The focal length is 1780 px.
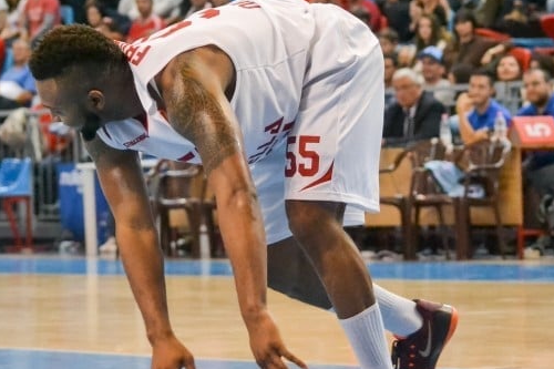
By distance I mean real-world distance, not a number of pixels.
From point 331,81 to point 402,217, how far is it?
9943 mm

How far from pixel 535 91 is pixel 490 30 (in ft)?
7.48

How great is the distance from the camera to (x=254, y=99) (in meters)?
5.04

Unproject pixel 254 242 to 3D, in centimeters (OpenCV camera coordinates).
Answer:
(-6, 14, 436)

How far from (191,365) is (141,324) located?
17.1 feet

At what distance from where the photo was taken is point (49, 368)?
740 centimetres

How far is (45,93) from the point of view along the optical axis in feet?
15.6

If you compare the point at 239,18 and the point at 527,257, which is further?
the point at 527,257

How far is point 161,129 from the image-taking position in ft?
16.1

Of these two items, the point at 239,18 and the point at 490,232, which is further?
the point at 490,232

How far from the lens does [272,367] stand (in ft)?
13.6

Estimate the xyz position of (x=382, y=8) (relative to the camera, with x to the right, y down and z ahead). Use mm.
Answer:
(1073, -1786, 17972)

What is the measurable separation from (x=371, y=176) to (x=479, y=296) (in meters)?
5.53

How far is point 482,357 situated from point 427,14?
9.69 meters

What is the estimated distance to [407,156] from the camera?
50.4ft

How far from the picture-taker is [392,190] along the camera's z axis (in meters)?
15.5

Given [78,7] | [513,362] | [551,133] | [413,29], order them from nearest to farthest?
[513,362] < [551,133] < [413,29] < [78,7]

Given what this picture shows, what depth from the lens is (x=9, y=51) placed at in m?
21.3

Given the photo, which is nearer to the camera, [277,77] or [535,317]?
[277,77]

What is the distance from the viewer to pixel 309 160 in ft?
17.1

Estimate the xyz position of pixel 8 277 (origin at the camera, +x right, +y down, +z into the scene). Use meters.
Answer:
(-2.17, 0.75, 14.35)

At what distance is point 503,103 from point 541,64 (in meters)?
0.48

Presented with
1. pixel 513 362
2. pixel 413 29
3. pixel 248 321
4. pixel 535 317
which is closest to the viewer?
pixel 248 321
